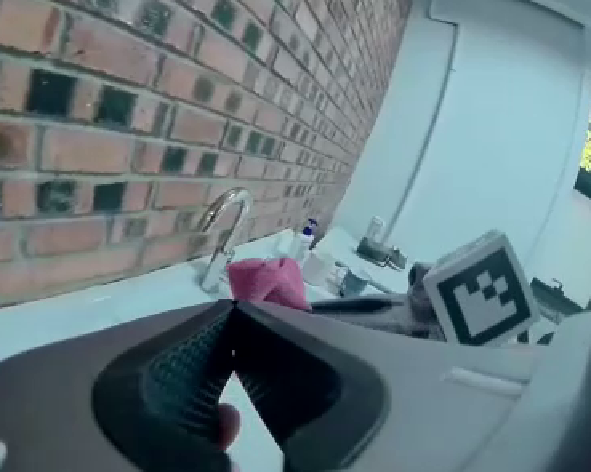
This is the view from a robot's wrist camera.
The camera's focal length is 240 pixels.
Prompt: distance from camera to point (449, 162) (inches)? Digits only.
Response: 57.0

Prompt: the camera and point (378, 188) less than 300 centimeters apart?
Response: Yes.

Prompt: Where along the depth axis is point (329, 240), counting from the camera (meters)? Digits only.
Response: 1.376

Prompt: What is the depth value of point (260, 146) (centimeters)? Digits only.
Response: 51.3

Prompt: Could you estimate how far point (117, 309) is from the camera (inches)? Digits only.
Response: 13.0

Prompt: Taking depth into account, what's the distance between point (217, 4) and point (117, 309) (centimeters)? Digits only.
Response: 50.7

